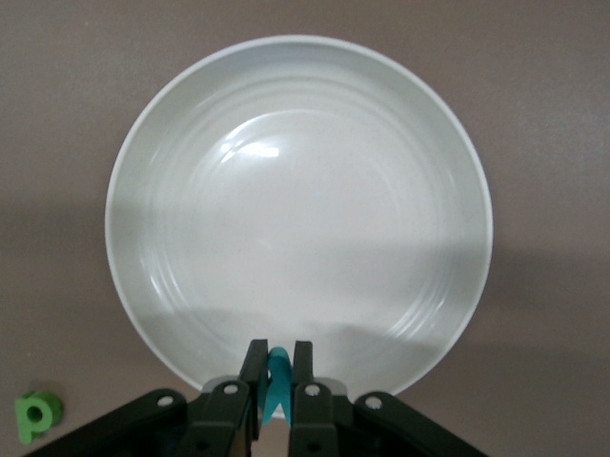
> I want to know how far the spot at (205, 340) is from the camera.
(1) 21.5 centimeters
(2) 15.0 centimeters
(1)
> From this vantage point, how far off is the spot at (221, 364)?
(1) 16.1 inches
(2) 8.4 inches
(2)
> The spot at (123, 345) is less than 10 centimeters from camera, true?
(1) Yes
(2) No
(2)
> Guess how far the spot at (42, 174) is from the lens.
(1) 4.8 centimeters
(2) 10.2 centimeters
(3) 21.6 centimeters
(3)
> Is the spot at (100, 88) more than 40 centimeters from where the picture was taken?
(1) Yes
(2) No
(2)
